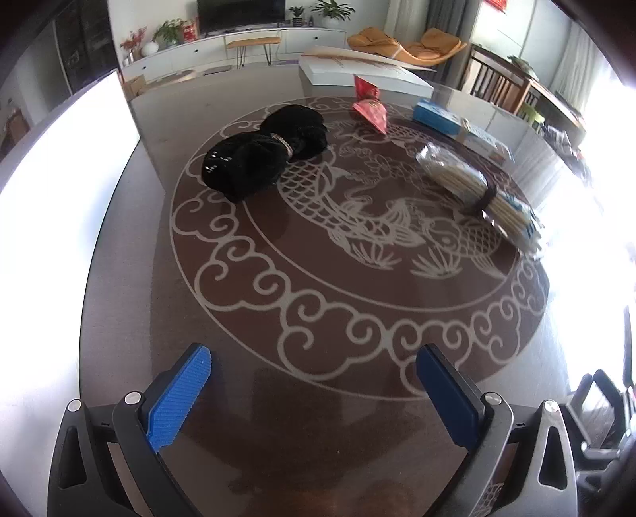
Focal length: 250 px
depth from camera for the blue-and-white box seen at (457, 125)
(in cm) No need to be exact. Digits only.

21

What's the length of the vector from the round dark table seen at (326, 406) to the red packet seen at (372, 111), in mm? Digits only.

252

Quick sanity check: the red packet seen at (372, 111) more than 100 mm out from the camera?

yes

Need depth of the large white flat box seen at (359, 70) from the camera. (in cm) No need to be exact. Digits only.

27

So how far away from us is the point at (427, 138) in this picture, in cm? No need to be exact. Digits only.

22

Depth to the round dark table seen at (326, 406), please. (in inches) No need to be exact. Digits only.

4

